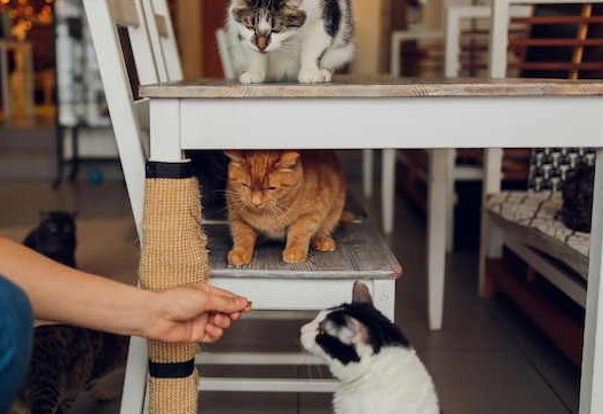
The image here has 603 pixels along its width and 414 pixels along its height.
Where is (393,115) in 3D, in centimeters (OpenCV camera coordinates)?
(14, -14, 103)

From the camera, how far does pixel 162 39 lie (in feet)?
6.25

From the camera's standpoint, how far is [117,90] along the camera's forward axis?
1097 mm

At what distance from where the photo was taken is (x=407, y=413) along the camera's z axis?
3.54 ft

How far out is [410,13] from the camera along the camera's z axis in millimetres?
5110

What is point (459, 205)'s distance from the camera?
11.9 feet

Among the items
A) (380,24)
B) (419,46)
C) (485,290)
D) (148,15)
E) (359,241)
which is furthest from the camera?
(380,24)

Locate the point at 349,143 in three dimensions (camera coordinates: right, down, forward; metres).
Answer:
(0.07, -0.09, 1.03)

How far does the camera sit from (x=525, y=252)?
6.48ft

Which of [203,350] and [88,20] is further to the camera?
[203,350]

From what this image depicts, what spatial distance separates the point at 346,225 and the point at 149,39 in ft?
1.92

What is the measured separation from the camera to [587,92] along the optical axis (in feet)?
3.32

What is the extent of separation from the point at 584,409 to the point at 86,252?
2.23 metres

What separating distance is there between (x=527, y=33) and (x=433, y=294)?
1.39m

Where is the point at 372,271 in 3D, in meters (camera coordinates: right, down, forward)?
(0.11, 0.10, 1.12)

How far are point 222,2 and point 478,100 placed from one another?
24.8ft

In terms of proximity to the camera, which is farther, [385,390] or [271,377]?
[271,377]

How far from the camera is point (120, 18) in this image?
4.07 feet

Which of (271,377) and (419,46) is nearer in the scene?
(271,377)

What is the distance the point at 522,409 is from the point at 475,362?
10.4 inches

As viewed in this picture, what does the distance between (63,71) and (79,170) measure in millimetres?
697

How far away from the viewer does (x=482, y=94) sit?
1009mm

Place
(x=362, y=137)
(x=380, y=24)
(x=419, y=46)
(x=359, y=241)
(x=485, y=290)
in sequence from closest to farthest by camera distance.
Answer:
(x=362, y=137) < (x=359, y=241) < (x=485, y=290) < (x=419, y=46) < (x=380, y=24)
